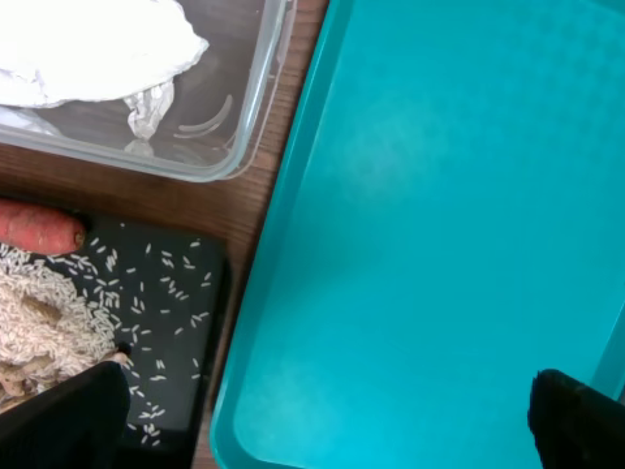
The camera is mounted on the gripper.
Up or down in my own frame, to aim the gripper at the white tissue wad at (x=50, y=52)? up
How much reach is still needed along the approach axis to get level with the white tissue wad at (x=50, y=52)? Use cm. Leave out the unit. 16.7
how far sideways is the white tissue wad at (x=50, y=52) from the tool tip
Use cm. left: 14.6
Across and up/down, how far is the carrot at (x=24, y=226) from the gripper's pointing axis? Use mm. left: 179 and down: 30
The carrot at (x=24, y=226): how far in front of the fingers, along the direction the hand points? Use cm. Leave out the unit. 15.1
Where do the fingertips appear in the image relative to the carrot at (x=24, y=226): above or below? below
